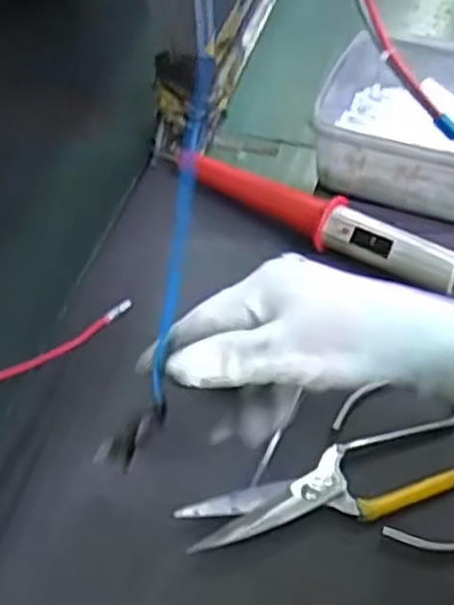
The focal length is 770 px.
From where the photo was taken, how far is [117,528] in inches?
17.75

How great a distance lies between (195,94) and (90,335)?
0.783ft

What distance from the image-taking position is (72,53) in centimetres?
92.6

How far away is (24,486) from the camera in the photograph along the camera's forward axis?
47.2 centimetres

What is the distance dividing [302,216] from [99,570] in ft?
1.02

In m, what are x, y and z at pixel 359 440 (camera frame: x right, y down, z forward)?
(0.084, 0.089, 0.489)

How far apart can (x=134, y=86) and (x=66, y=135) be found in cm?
19.0

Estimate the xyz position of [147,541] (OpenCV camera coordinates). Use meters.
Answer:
(-0.047, 0.143, 0.447)

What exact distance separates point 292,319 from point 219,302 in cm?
4.3

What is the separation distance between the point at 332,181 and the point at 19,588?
0.40m

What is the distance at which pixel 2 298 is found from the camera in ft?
1.94

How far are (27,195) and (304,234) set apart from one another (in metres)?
0.23

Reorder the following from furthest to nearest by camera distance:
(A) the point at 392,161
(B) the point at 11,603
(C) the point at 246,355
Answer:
(A) the point at 392,161 → (B) the point at 11,603 → (C) the point at 246,355

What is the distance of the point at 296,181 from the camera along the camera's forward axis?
693mm

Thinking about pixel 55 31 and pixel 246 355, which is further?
pixel 55 31

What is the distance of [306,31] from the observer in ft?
2.84

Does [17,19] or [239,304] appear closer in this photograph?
[239,304]

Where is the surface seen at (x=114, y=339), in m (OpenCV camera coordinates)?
(-0.082, 0.028, 0.558)

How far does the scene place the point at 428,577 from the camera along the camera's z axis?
43.5cm

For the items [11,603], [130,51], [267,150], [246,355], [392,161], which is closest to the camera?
[246,355]

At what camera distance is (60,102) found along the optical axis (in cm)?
76.2

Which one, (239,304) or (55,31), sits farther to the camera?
(55,31)

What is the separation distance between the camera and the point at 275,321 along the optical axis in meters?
0.37
